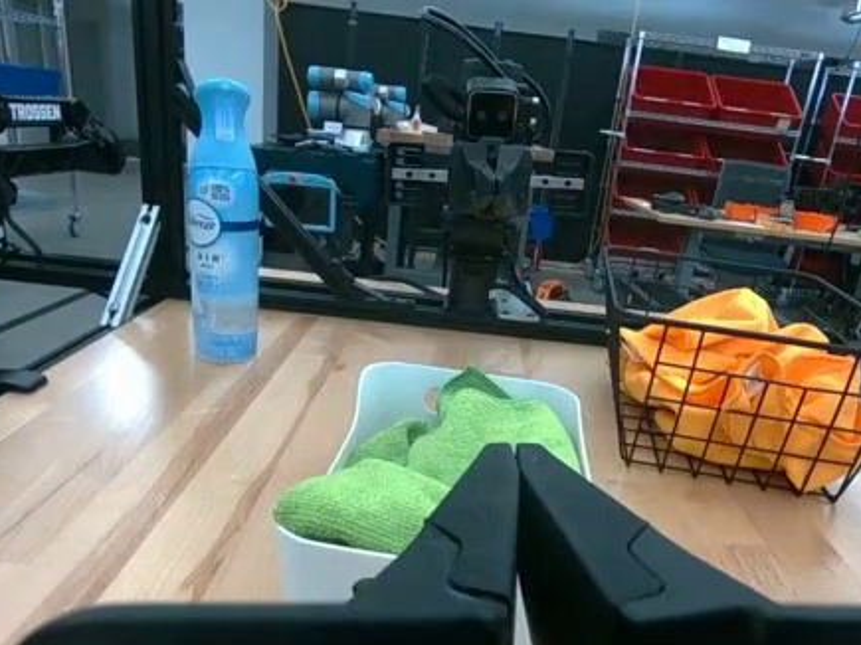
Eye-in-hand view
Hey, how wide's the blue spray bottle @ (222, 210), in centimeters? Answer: 6.0 centimeters
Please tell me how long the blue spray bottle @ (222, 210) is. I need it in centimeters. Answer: 23.9 centimeters
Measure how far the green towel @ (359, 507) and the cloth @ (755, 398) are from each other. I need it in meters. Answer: 0.313 meters
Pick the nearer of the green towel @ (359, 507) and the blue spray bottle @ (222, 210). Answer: The green towel
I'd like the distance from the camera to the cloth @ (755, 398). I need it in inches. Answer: 17.4 inches
